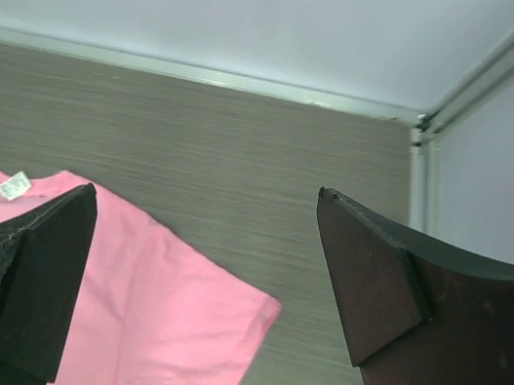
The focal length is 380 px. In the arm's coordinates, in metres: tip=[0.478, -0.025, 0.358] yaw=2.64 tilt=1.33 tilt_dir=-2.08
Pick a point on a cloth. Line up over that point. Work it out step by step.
Cloth: at (162, 317)
Spot straight below the gripper: (201, 289)
Error right in the image ≈ -0.044 m
Error up in the image ≈ -0.030 m
Image right, in the arm's axes = (cos(yaw), sin(yaw)) = (cos(2.64), sin(2.64)) = (-0.877, 0.481)
Image up, in the arm's axes = (-sin(yaw), cos(yaw)) = (-0.481, -0.877)
Move = error right × image right + error up × image up = -0.044 × (-0.877, 0.481) + (-0.030) × (-0.481, -0.877) = (0.053, 0.005) m
New position = tip + move = (0.478, -0.025) + (0.053, 0.005) = (0.531, -0.020) m
Distance to move = √(0.053² + 0.005²) = 0.053 m
Lined up to begin with (within 0.02 m)? 0.053 ≥ 0.02, so no
